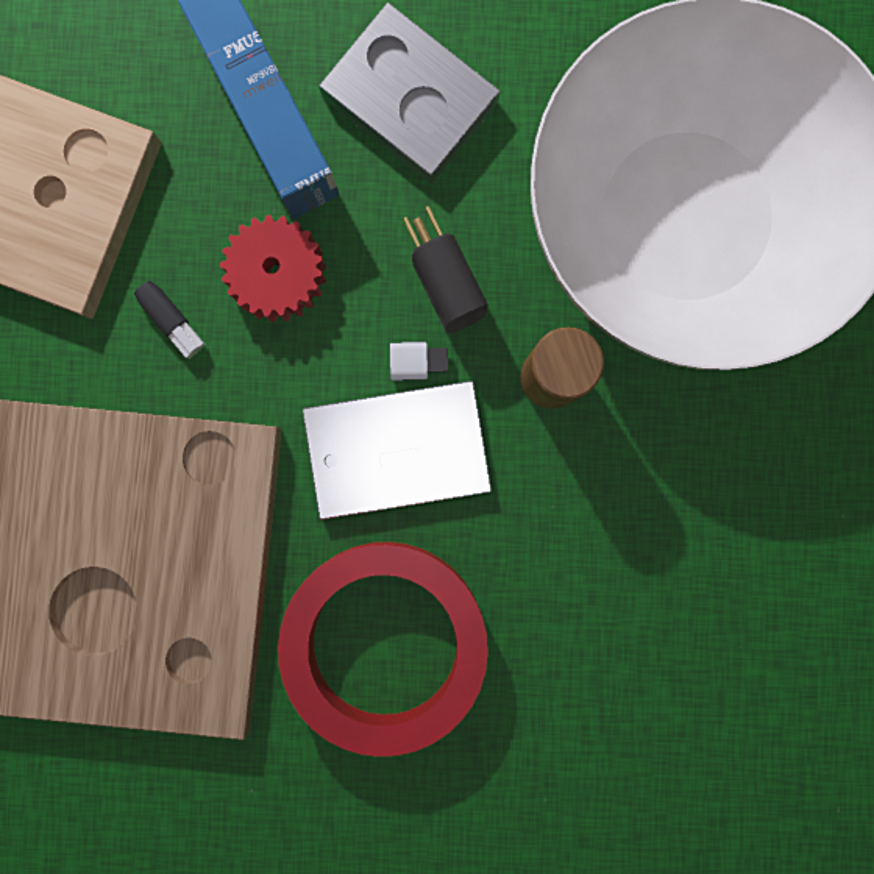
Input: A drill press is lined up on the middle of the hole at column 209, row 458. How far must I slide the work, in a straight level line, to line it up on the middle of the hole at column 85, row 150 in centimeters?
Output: 17.5
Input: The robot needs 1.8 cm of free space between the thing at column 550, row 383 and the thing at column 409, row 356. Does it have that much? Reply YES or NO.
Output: YES
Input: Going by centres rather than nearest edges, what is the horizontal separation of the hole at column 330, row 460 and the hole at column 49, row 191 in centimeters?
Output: 20.4
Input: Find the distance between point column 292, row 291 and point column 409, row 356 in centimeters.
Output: 7.0
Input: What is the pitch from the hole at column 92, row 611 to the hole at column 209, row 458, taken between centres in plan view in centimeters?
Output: 9.9
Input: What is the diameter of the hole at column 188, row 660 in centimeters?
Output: 2.4
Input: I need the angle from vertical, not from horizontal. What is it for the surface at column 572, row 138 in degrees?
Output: 41
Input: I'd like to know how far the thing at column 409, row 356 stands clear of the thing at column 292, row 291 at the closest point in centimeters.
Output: 4.6
